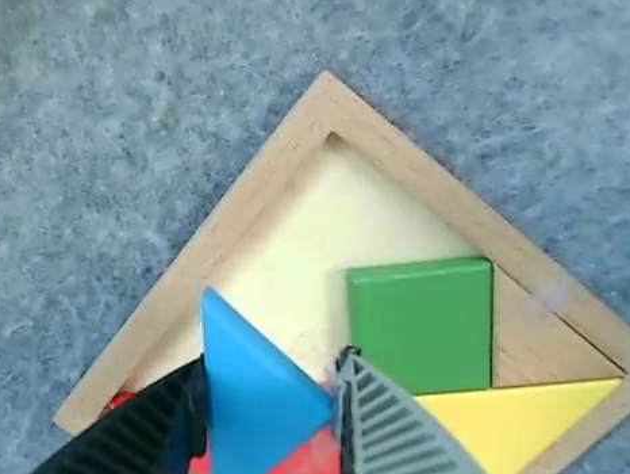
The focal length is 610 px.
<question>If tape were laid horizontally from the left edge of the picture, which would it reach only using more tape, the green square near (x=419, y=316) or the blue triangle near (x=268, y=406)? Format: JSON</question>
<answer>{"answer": "the green square"}</answer>
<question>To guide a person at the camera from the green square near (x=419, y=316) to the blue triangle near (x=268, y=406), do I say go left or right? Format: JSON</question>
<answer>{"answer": "left"}</answer>
